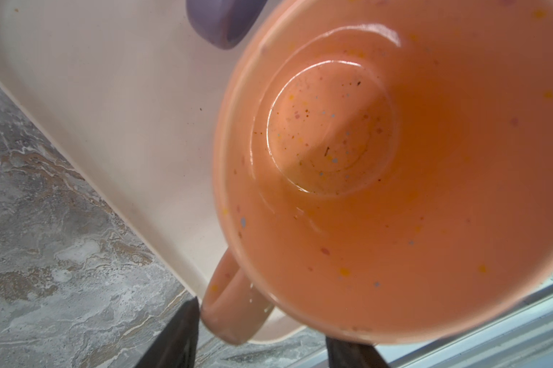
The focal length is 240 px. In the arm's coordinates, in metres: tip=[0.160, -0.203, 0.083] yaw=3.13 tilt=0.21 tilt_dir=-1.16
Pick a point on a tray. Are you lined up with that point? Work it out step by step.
Tray: pixel (92, 49)
Spot straight below the gripper: (259, 313)
Offset right in the image ~ -0.104 m
Offset up in the image ~ 0.101 m
Image right, in the arm's axes = (cos(yaw), sin(yaw)) = (cos(3.13), sin(3.13)) = (-1.000, 0.012)
Image up, in the arm's axes = (-sin(yaw), cos(yaw)) = (-0.012, -1.000)
Move = offset right * image right + offset up * image up = -0.104 * (-1.000, 0.012) + 0.101 * (-0.012, -1.000) = (0.103, -0.102) m
New position = tip + move = (0.160, -0.203) + (0.103, -0.102) = (0.263, -0.305) m
Length of the move = sqrt(0.103**2 + (-0.102)**2) = 0.145 m
Lined up (within 0.02 m)? 0.145 >= 0.02, so no
